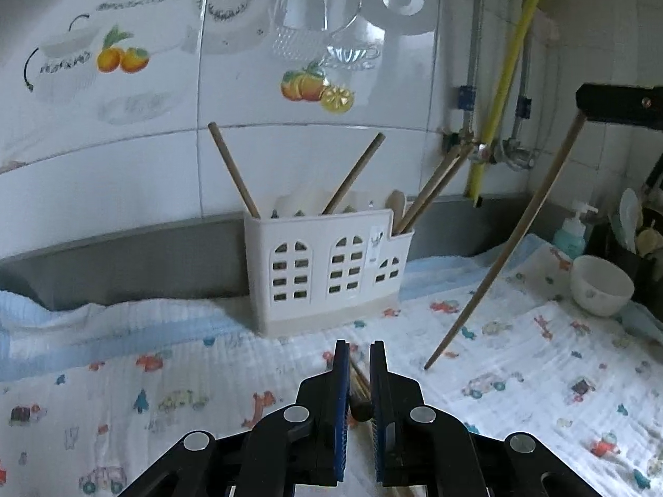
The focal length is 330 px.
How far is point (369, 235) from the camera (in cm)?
34.2
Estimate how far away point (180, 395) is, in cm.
25.7
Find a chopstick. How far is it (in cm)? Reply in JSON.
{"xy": [374, 145], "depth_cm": 28.3}
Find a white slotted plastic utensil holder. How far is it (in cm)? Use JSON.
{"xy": [315, 271], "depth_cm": 33.2}
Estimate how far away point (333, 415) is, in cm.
8.0
